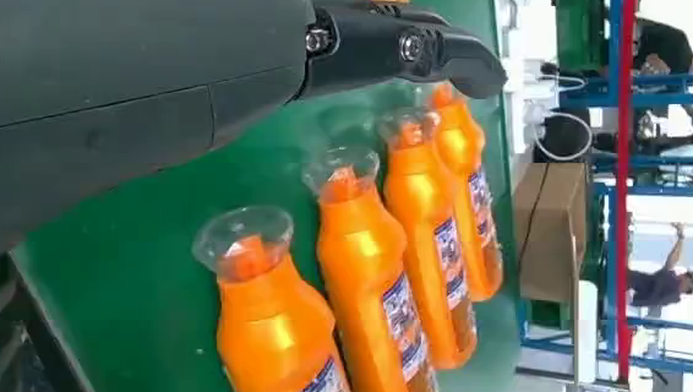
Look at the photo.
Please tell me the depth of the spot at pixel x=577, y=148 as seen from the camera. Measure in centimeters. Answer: About 99.3 centimeters.
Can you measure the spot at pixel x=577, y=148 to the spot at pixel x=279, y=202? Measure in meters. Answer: Somewhere around 0.760 meters.
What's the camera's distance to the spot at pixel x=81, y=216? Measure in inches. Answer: About 11.4 inches.
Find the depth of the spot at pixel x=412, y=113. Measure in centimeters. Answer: The camera is 54.9 centimeters from the spot at pixel x=412, y=113.
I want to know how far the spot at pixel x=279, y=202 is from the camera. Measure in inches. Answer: 16.9 inches, roughly.
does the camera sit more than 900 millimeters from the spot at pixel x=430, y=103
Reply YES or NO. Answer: NO.
